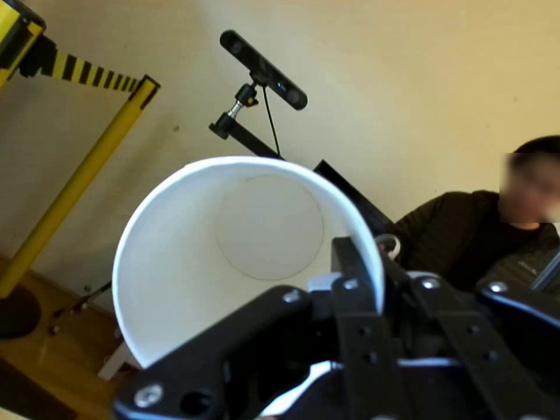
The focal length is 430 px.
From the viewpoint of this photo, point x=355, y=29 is 2.004 metres away.
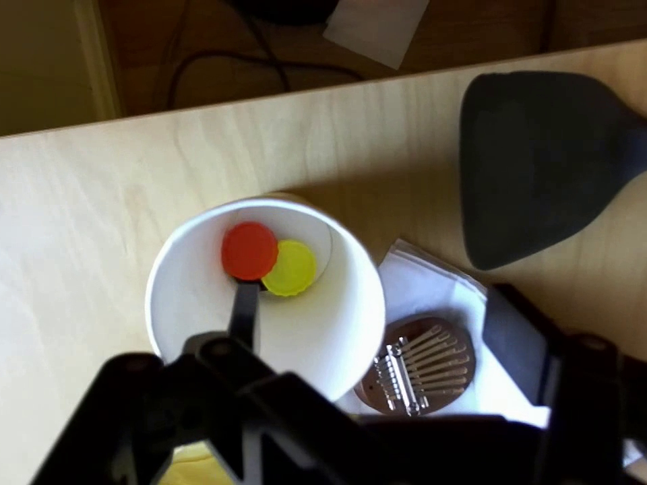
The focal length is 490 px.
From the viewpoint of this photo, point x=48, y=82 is 0.722 metres away.
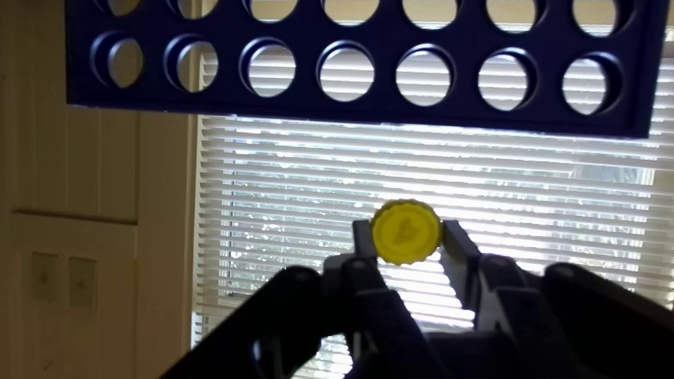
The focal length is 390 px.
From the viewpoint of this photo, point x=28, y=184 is 0.864 metres away.
